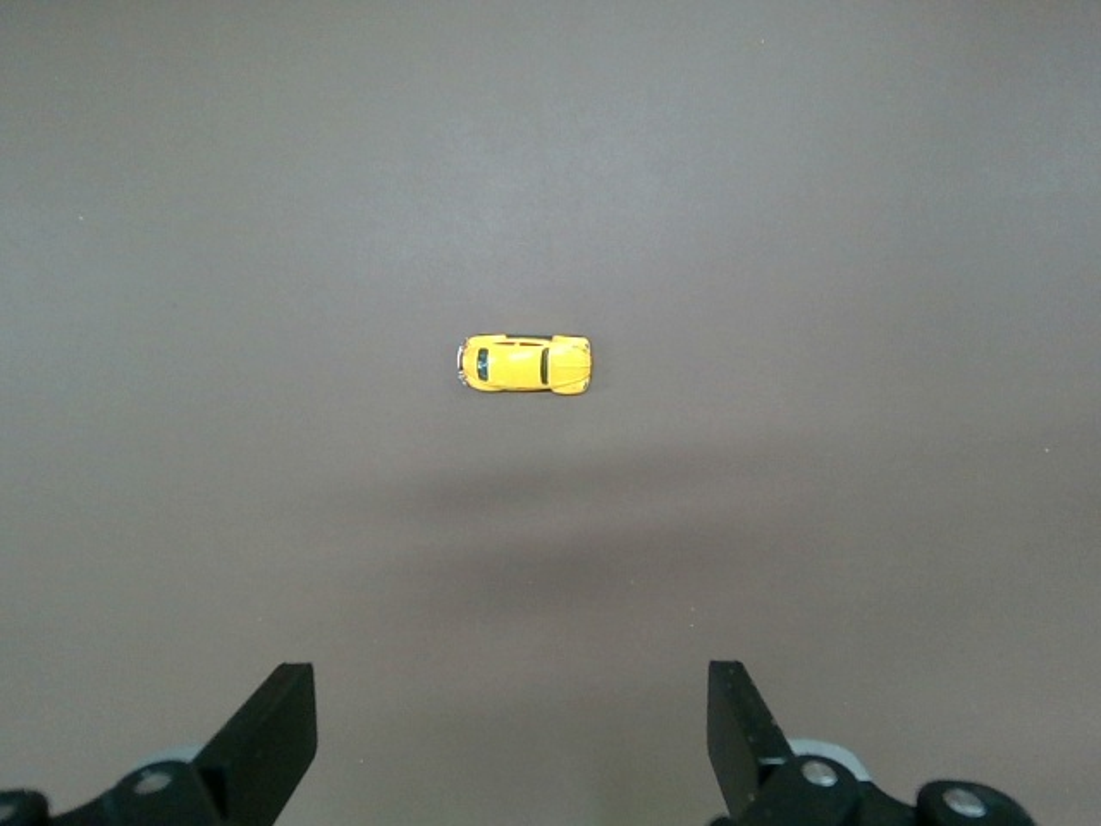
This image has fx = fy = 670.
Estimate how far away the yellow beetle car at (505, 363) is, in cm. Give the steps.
Real span ≈ 10.9 cm
Edges: (458, 362), (590, 366)
Span in pixels = √((590 − 458)² + (366 − 362)²) = 132 px
Depth = focal length × real span / span in pixels = 670 × 10.9 / 132 = 55.3 cm
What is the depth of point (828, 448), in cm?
57.5
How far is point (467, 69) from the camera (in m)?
0.523
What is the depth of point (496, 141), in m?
0.532
